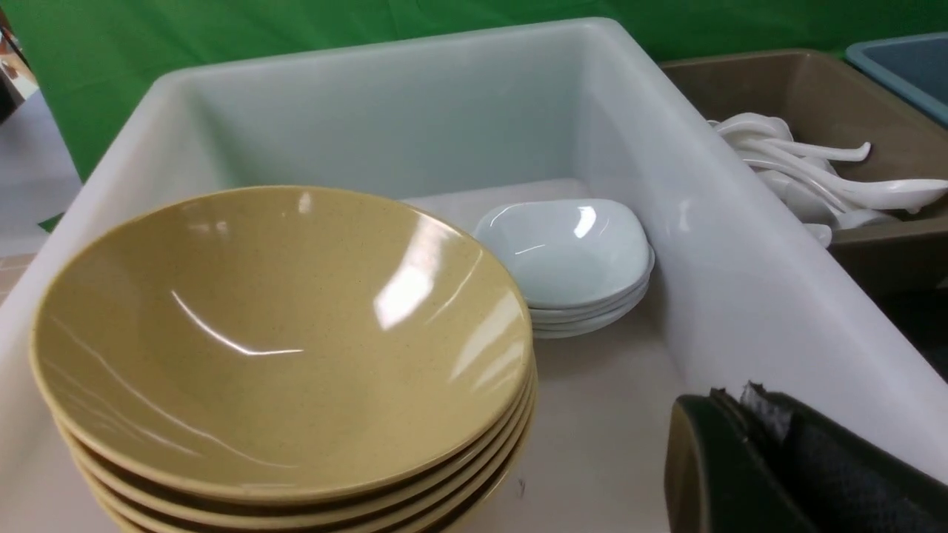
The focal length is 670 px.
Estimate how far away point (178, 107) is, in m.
0.547
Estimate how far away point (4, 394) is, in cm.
30.0
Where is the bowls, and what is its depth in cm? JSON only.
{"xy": [282, 334], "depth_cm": 38.4}
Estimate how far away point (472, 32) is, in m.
0.599
